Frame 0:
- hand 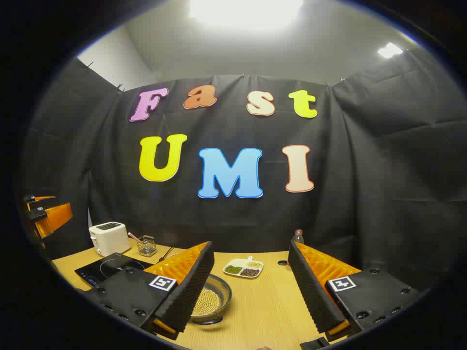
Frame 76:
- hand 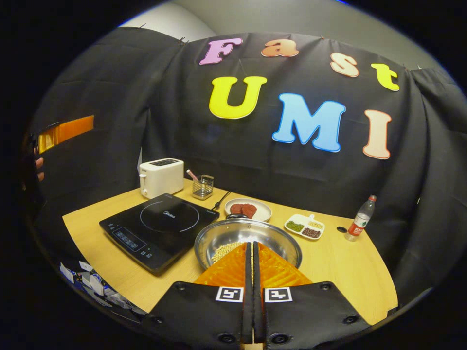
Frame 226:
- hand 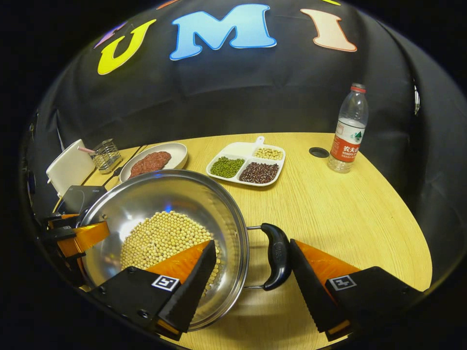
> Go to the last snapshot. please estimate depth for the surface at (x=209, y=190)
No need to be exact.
0.20 meters
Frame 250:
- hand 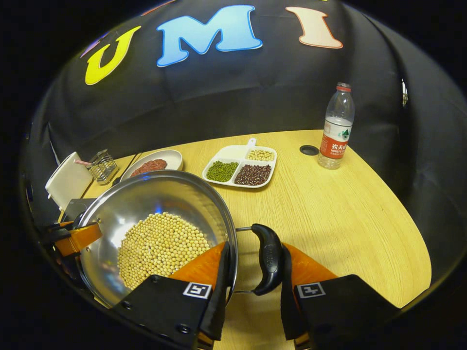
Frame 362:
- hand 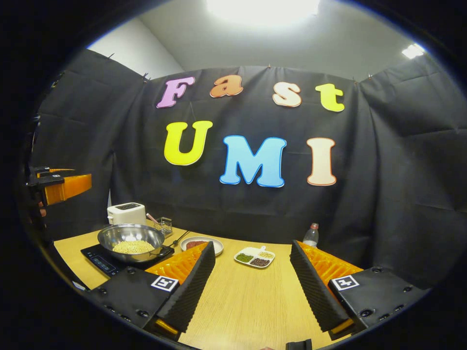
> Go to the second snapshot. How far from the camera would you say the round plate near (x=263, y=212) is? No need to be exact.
0.68 meters
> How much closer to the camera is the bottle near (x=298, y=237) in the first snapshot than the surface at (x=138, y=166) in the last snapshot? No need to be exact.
0.45 meters
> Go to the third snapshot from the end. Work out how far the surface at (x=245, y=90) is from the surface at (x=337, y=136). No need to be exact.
0.34 meters
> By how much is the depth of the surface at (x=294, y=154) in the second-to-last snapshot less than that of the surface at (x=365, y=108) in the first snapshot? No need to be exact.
0.23 meters
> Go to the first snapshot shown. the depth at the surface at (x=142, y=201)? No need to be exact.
0.87 meters
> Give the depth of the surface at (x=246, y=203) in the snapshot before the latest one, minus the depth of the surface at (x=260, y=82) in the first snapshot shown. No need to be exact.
-0.68 meters
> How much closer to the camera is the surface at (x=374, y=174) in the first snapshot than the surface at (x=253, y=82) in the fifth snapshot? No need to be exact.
0.32 meters
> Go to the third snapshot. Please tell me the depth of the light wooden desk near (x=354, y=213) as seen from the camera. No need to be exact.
0.20 meters
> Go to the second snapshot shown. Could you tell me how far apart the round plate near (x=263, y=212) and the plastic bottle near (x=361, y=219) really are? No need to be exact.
0.43 meters
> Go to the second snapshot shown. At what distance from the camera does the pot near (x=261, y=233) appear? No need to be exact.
0.44 meters
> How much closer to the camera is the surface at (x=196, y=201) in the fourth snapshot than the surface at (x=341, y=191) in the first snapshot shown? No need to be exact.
0.55 meters
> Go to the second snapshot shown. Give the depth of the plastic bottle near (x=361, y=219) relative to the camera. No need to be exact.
0.43 meters
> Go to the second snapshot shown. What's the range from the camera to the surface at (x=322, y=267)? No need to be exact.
0.33 meters
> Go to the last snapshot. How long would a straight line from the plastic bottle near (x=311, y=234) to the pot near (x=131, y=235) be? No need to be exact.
0.78 meters
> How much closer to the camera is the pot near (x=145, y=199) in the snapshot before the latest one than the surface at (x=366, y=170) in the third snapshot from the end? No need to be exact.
0.04 meters
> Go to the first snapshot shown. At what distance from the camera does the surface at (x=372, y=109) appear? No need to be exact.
0.56 meters
